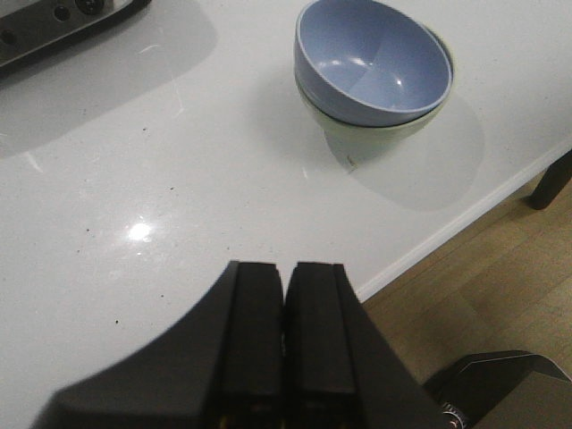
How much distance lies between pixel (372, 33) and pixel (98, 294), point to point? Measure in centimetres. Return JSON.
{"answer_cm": 33}
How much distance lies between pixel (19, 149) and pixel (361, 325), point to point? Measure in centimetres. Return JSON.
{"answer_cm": 44}
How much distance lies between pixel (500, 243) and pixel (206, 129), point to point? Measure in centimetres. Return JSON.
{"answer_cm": 100}
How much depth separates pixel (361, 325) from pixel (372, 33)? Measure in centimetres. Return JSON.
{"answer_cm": 32}
